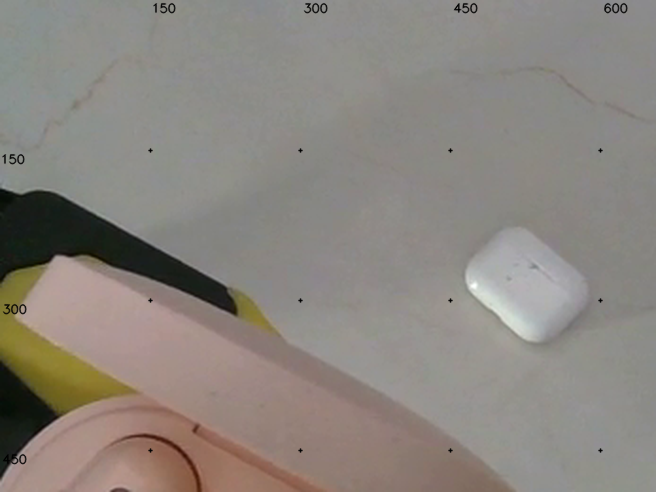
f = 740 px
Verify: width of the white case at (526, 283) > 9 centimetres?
No.

